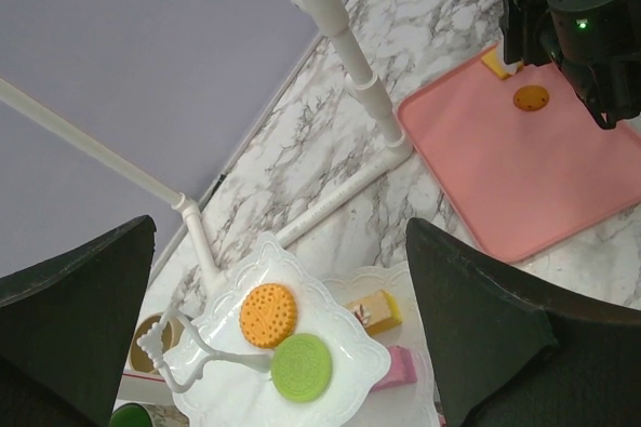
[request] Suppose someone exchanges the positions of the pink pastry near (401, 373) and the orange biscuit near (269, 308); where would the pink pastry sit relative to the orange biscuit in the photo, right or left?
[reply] left
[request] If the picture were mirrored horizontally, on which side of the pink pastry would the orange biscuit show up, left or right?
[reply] right
